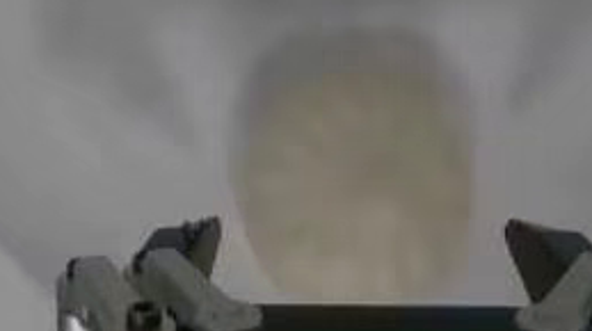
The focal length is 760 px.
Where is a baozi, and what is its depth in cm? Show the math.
Location: (350, 158)
Endpoints: (238, 179), (469, 179)
Apparent size = 469 − 238 = 231 px
Physical size ≈ 8.4 cm
Depth = focal length × physical size ÷ apparent size = 760 × 8.4 ÷ 231 = 27.6 cm
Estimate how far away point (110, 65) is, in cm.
26.1
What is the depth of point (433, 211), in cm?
27.5
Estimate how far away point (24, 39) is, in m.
0.253
